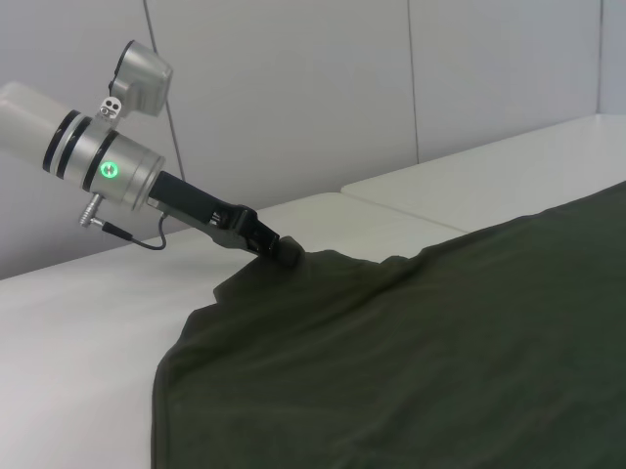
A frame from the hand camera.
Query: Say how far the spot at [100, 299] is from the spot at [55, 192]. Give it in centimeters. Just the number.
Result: 22.7
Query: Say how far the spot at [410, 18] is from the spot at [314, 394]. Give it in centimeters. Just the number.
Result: 68.8
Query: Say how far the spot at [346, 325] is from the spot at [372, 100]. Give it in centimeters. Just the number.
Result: 52.9
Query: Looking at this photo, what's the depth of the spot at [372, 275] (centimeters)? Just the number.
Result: 54.7
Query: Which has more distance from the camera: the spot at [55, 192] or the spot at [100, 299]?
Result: spot at [55, 192]
